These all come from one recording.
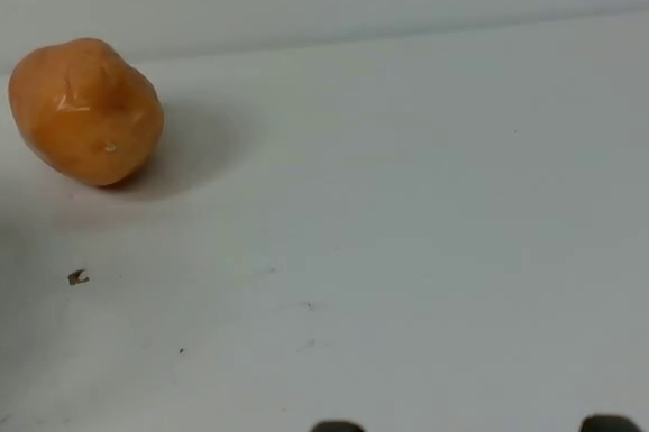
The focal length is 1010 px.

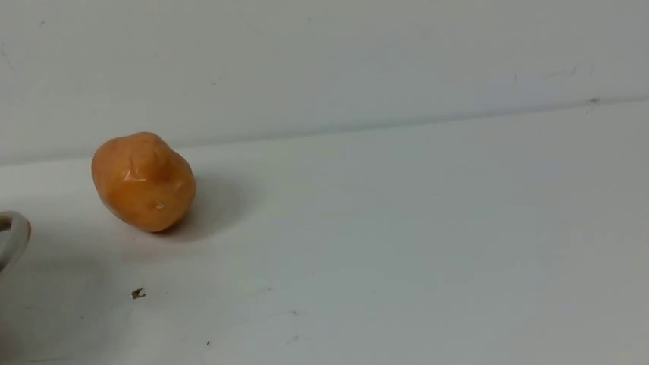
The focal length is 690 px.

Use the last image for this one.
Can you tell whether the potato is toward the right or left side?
left
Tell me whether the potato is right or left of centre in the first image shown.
left
